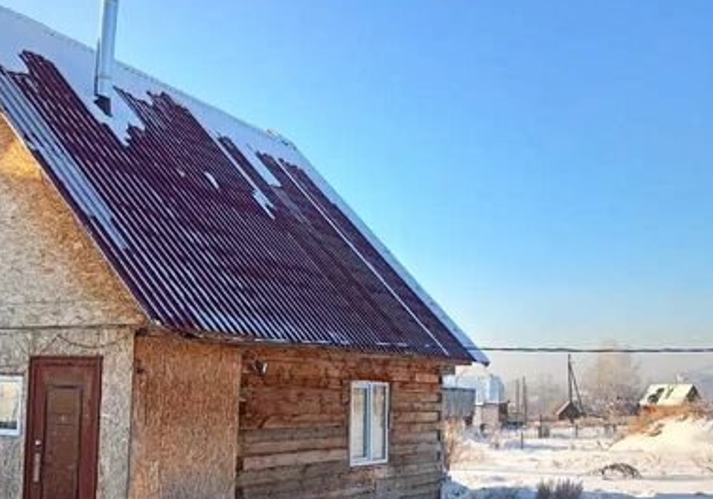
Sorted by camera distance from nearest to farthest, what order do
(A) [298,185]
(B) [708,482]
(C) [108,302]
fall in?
(C) [108,302], (A) [298,185], (B) [708,482]

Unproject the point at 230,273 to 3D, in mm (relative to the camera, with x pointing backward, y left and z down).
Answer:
(-11626, 1550, 301)

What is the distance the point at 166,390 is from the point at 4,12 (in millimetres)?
6642

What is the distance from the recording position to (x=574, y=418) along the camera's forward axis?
65363 mm

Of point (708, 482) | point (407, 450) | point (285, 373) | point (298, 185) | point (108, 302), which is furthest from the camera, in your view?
point (708, 482)

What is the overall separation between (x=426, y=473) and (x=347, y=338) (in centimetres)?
418

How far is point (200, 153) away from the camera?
14873mm

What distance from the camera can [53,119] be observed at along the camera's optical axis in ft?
37.8

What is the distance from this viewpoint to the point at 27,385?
10.3m

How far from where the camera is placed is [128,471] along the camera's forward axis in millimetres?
9426

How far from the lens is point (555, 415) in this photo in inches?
2940

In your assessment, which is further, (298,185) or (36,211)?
(298,185)

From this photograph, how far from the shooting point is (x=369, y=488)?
13.9 meters

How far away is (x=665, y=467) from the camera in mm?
29495

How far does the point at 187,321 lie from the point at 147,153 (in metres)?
4.24

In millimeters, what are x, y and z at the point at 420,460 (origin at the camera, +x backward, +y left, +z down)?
(-15514, -1045, 3452)

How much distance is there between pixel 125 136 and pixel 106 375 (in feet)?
14.3

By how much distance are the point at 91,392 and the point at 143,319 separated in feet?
3.69

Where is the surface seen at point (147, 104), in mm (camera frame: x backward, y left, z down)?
(-14996, 3302, -2286)

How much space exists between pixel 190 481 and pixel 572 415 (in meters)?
61.4

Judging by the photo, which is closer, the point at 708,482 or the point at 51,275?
the point at 51,275

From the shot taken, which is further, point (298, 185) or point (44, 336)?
point (298, 185)

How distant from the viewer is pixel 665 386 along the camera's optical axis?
58.7m
